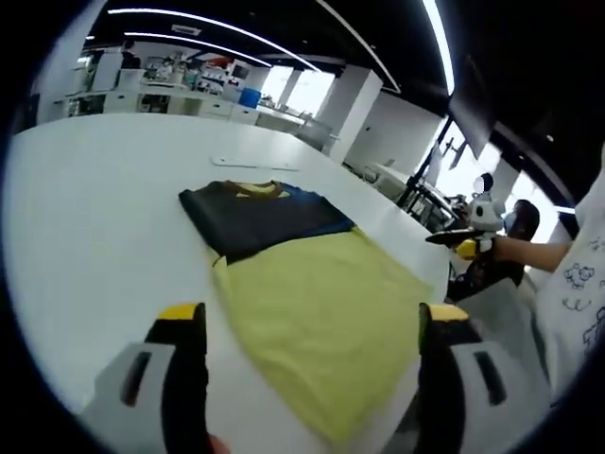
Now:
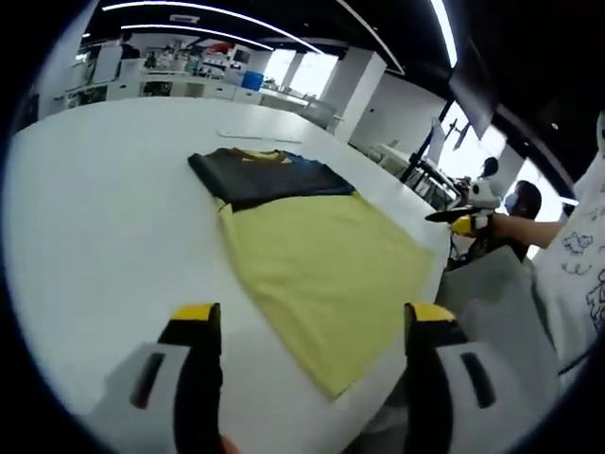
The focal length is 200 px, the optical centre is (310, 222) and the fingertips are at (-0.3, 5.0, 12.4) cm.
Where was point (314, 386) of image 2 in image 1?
[316, 437]
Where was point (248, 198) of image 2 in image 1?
[243, 246]
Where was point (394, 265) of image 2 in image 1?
[396, 309]
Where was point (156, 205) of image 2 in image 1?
[145, 253]
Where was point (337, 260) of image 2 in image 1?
[338, 313]
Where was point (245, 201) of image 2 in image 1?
[241, 251]
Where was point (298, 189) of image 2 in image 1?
[296, 230]
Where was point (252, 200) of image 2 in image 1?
[248, 249]
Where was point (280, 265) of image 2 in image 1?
[279, 324]
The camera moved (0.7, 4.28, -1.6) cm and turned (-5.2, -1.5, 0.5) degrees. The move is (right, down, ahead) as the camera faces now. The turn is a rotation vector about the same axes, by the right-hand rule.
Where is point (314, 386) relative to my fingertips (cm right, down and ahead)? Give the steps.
Same point in image 1: (316, 437)
Lens distortion: too large to triangulate
Estimated depth ≈ 12.2 cm
Right of the camera ≈ 0.3 cm
Down from the camera ≈ 13.4 cm
Offset = (right, down, depth) - fingertips = (0.3, 13.4, 12.2) - (-0.3, 5.0, 12.4) = (0.6, 8.4, -0.2) cm
Between the fingers? no
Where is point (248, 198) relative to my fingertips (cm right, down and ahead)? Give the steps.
Same point in image 1: (243, 246)
Lens distortion: too large to triangulate
Estimated depth ≈ 26.6 cm
Right of the camera ≈ -8.7 cm
Down from the camera ≈ -3.3 cm
Offset = (right, down, depth) - fingertips = (-8.7, -3.3, 26.6) - (-0.3, 5.0, 12.4) = (-8.4, -8.3, 14.2) cm
Between the fingers? no
